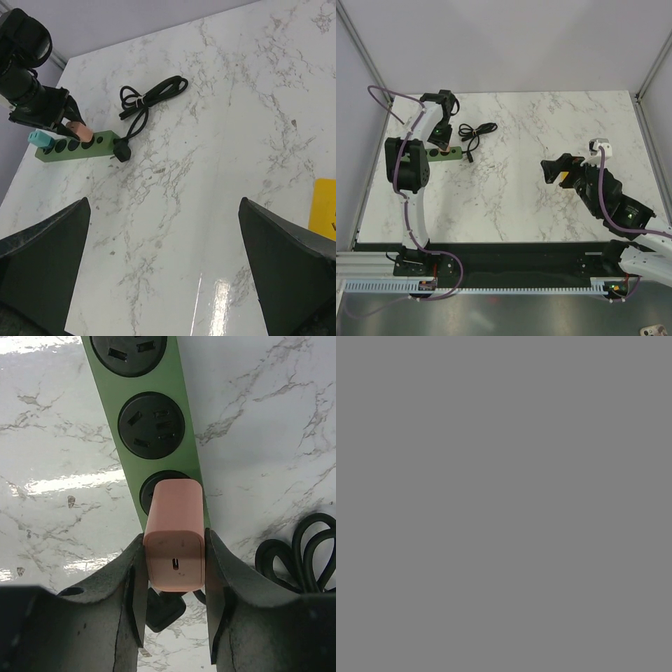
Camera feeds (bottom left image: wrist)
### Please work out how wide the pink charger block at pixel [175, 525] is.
approx. 0.026 meters

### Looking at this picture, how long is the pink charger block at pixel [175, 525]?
approx. 0.058 meters

